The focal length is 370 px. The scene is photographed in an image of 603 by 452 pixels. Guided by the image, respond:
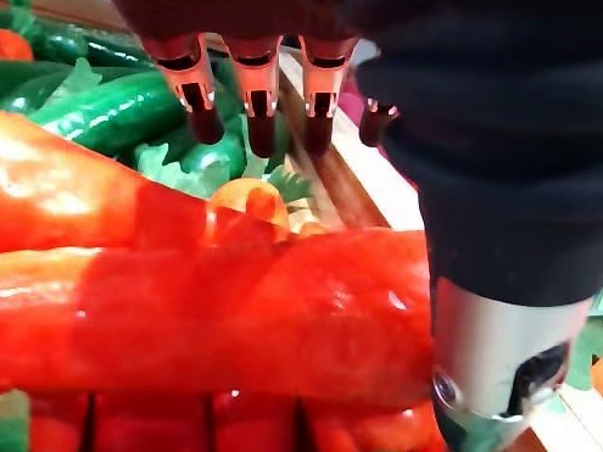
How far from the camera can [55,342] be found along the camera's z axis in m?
0.096

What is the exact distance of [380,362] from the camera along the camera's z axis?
0.101m

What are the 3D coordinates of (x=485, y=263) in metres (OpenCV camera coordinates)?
(0.030, 0.006, 0.060)

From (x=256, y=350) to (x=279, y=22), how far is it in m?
0.081

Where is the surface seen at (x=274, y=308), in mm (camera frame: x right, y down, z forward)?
(-7, 23, 102)

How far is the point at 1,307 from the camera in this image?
9.6 centimetres

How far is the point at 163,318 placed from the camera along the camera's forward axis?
0.328 ft

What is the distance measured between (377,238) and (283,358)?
0.149 feet

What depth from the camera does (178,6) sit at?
0.080m

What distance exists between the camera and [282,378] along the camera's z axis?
10.4cm

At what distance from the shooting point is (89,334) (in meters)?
0.097

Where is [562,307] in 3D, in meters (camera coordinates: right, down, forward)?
(0.044, 0.014, 0.061)

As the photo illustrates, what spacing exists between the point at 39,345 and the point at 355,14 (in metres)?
0.106

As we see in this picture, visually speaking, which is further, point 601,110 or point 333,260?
point 333,260

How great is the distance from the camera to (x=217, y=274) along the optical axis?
0.352 feet

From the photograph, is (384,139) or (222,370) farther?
(222,370)

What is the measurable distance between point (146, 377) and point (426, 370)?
0.078 meters

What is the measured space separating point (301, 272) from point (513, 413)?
59 millimetres

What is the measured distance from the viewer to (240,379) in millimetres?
103

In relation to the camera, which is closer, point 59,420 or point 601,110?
point 601,110

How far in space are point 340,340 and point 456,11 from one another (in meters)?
0.080
